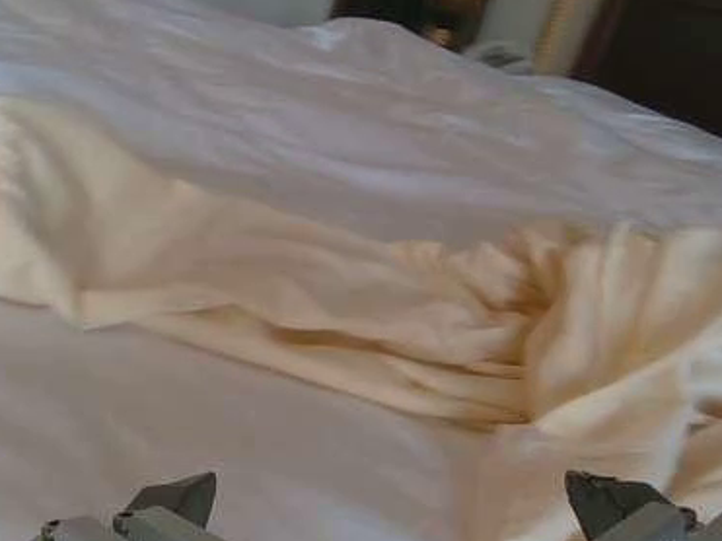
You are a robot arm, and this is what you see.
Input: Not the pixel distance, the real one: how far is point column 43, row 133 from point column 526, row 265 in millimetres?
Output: 262
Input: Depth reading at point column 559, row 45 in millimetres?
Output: 2601
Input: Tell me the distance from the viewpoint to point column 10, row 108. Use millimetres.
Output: 324
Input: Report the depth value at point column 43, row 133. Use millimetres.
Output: 333
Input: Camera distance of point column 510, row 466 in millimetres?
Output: 320
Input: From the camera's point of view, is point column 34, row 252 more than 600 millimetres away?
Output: No
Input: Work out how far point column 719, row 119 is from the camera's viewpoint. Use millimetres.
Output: 1991
